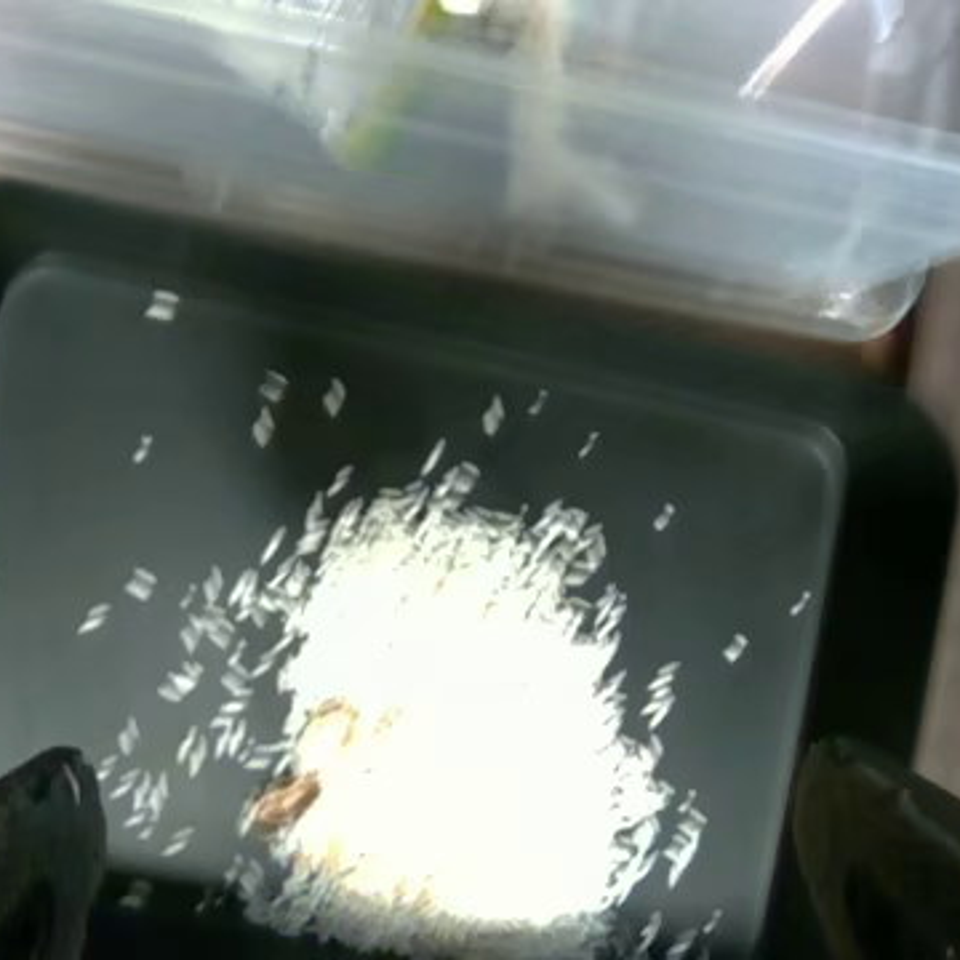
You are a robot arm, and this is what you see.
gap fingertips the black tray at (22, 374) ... 18.8 centimeters
